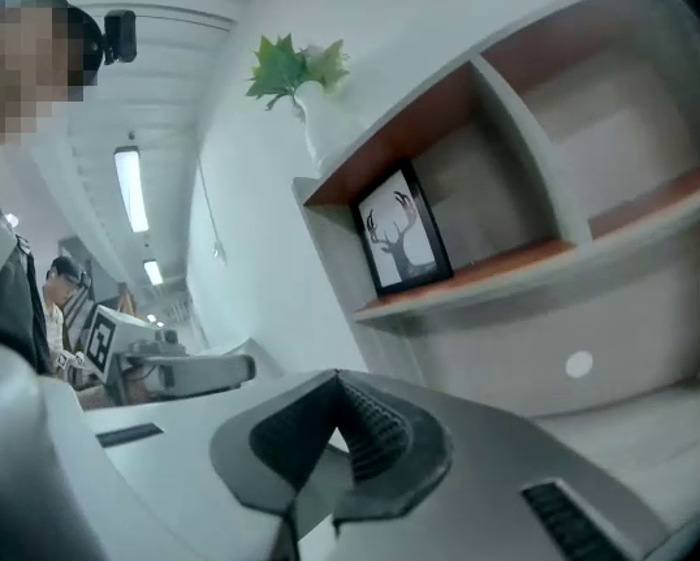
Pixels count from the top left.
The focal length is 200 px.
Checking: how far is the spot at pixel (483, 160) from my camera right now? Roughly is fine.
approximately 23 cm
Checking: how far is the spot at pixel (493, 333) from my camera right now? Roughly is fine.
approximately 29 cm
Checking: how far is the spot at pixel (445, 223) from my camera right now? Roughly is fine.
approximately 30 cm
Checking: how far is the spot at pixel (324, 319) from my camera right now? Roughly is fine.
approximately 59 cm
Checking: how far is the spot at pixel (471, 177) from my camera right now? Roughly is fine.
approximately 25 cm
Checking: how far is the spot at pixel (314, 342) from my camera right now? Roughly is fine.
approximately 66 cm
